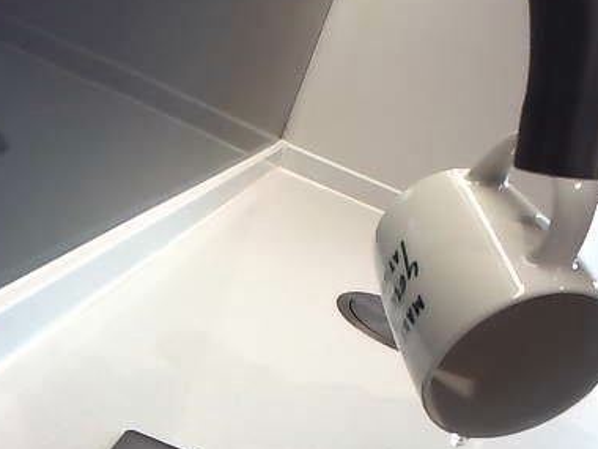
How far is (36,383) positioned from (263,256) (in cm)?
44.1

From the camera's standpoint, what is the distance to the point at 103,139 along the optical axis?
611mm

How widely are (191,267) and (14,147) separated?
14.00 inches

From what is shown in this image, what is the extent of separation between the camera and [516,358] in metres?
0.307

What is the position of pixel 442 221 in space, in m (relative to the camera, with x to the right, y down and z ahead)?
(0.061, -0.002, 0.301)

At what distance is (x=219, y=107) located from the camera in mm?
895

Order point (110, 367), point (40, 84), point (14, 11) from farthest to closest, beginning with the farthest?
point (110, 367) → point (40, 84) → point (14, 11)

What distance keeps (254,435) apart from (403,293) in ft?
0.960

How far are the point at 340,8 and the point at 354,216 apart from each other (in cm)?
36.5

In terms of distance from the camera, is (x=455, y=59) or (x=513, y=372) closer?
(x=513, y=372)

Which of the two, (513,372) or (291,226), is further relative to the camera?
(291,226)

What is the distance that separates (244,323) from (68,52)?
327mm

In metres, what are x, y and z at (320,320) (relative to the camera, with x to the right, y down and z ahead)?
(0.024, 0.109, 0.809)

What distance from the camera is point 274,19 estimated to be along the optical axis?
97.9 centimetres

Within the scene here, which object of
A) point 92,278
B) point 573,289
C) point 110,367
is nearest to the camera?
point 573,289

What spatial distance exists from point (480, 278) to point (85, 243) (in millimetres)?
459

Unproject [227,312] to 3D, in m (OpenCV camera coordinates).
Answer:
(-0.074, 0.091, 0.744)

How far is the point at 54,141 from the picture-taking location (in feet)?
1.753

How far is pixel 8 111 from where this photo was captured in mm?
466

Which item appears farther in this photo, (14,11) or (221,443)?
(221,443)

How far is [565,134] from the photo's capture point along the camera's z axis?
15.3cm

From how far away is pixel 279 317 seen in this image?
2.549ft

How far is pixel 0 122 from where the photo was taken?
461 millimetres
